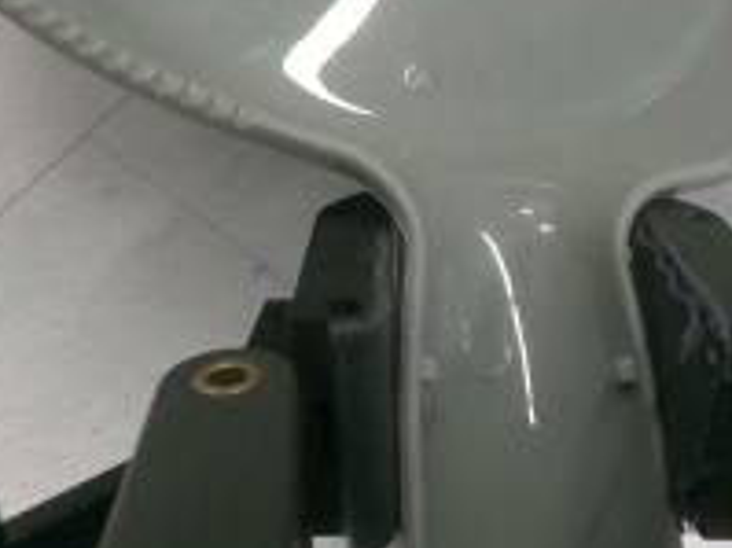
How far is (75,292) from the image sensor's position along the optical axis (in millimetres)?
150

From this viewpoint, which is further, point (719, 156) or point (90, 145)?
point (90, 145)

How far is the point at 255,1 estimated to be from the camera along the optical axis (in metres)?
0.13

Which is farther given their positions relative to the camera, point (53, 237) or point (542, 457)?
point (53, 237)

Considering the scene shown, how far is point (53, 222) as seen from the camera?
0.15 meters

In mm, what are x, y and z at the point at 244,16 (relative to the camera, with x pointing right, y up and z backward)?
(-18, 38, -126)

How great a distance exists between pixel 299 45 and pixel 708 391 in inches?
3.23

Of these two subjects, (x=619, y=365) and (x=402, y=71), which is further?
(x=402, y=71)

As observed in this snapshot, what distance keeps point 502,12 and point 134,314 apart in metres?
0.08

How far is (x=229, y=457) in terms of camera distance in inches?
2.66

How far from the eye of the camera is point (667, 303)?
0.09 metres

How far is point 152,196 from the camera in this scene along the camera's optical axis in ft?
0.52

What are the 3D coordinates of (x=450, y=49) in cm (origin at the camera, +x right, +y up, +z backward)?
(1.4, 3.7, -13.4)

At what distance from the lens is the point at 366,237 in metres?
0.10

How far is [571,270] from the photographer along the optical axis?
9.9 cm

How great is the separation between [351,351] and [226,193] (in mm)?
88

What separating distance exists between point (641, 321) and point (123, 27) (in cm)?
7.6

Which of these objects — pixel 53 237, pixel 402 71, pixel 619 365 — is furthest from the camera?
pixel 53 237

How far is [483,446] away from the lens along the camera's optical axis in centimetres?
8.8

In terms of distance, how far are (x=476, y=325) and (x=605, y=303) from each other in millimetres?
16

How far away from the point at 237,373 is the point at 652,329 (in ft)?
0.16

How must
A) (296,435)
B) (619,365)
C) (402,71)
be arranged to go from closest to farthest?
(296,435)
(619,365)
(402,71)

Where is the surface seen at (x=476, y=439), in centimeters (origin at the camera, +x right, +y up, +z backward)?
(1.3, -1.9, -8.9)
